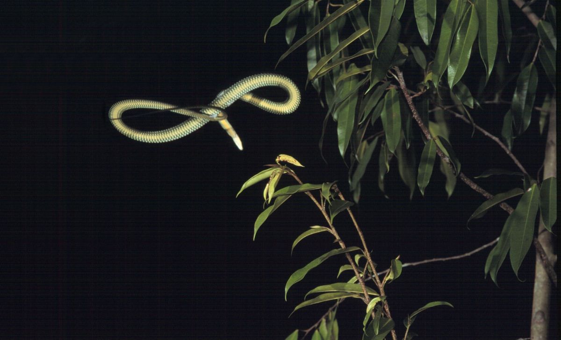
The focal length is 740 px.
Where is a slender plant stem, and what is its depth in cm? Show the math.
Position in the image: (490, 137)
Opposite edges: (441, 106), (528, 174)
Span in the image = sqrt((528 - 441)^2 + (174 - 106)^2) = 110 px
Actual span ≈ 17.2 cm
Distance from the camera = focal length * actual span / span in the image = 740 * 17.2 / 110 = 115.7 cm
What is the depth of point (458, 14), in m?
0.95
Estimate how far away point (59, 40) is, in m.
1.33
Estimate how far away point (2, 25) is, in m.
1.31
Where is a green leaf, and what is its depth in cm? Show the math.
Position in the image: (523, 226)
Opposite edges: (514, 272), (532, 185)
Span in the image = sqrt((532 - 514)^2 + (272 - 185)^2) = 89 px
Actual span ≈ 12.1 cm
Distance from the camera = focal length * actual span / span in the image = 740 * 12.1 / 89 = 100.6 cm
